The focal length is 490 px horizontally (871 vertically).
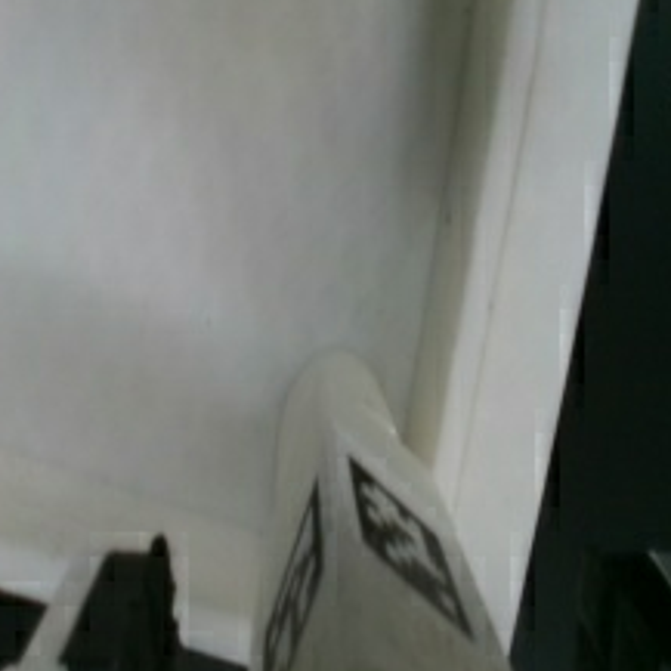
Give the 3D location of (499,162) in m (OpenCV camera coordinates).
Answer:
(0.036, -0.021, 0.107)

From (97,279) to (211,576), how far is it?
52 millimetres

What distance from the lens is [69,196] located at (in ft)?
0.41

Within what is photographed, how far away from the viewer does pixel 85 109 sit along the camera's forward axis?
0.12 meters

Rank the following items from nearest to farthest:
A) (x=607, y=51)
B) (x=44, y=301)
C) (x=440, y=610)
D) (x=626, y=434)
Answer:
(x=440, y=610)
(x=607, y=51)
(x=44, y=301)
(x=626, y=434)

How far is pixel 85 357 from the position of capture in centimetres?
13.0

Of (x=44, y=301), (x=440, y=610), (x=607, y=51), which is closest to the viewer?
(x=440, y=610)

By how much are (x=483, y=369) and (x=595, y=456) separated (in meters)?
0.06

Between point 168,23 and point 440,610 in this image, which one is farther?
point 168,23

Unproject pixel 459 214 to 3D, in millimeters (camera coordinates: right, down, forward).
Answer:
(30, -17, 120)

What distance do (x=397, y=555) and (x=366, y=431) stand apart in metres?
0.03

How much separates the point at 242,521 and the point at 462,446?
64 millimetres

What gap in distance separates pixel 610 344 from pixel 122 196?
13.8cm

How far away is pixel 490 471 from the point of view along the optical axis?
116mm

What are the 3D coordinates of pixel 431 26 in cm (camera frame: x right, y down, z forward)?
(2.5, -4.5, 12.6)

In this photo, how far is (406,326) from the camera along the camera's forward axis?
136 millimetres

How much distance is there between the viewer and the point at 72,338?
130mm

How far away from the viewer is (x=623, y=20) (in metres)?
0.10

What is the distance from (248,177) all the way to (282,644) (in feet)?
0.24

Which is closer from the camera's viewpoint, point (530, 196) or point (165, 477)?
point (530, 196)

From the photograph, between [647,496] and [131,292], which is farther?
[647,496]

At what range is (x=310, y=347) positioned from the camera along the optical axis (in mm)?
135

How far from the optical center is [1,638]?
14.0cm
